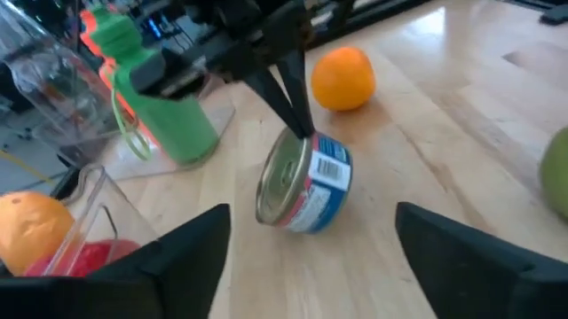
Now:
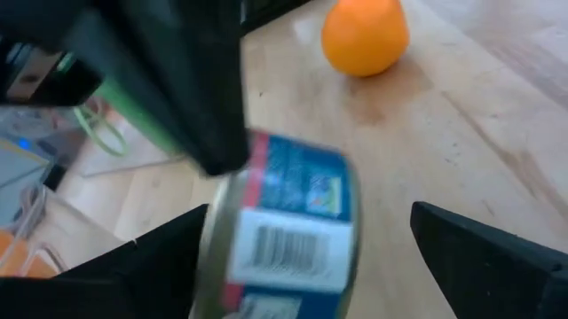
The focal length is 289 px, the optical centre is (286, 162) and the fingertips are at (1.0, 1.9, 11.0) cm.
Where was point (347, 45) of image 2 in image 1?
[329, 88]
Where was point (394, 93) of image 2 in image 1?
[363, 124]
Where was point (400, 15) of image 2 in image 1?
[369, 69]
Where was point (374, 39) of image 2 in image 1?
[349, 85]
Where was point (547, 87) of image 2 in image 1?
[464, 125]
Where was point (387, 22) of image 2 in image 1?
[359, 74]
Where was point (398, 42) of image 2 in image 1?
[366, 88]
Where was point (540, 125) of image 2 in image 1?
[456, 149]
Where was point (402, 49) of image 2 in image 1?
[370, 93]
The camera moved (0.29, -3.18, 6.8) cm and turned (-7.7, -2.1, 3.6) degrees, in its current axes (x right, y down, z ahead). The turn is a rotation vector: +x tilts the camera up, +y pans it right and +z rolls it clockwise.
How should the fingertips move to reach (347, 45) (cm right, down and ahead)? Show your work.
Same point in image 1: (329, 88)
Lens distortion: small
Without the rotation = (329, 88) rotated by (7.7, 2.1, -3.6) degrees = (336, 41)
Parallax in x = 336 - 347 = -11 px
Pixels from centre = 336 - 286 = 50 px
Depth = (focal length * move right - pixels from centre * move ahead) / parallax = (289 * 0.29 - 50 * 6.8) / (-11) = (83.81 - 340) / (-11) = -256.19 / (-11) = 23.3 cm
Right of the camera = (x - centre x) * depth / focal length = (347 - 286) * 23.3 / 289 = 4.9 cm
Down from the camera = (y - centre y) * depth / focal length = (45 - 162) * 23.3 / 289 = -9.4 cm
From the fingertips = (right, down, depth) - fingertips = (4.9, -9.4, 23.3) - (1.0, 1.9, 11.0) = (3.9, -11.3, 12.3) cm
Would closing now pinch that exact spot? no
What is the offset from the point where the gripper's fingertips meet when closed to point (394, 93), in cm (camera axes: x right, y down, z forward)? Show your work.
Same point in image 1: (363, 124)
Lens distortion: small
Without the rotation = (363, 124) rotated by (7.7, 2.1, -3.6) degrees = (373, 78)
Parallax in x = 373 - 394 = -21 px
Pixels from centre = 373 - 286 = 87 px
Depth = (focal length * move right - pixels from centre * move ahead) / parallax = (289 * 0.29 - 87 * 6.8) / (-21) = (83.81 - 591.6) / (-21) = -507.79 / (-21) = 24.2 cm
Right of the camera = (x - centre x) * depth / focal length = (394 - 286) * 24.2 / 289 = 9.0 cm
Down from the camera = (y - centre y) * depth / focal length = (93 - 162) * 24.2 / 289 = -5.8 cm
From the fingertips = (right, down, depth) - fingertips = (9.0, -5.8, 24.2) - (1.0, 1.9, 11.0) = (8.0, -7.7, 13.2) cm
Would closing now pinch that exact spot? no
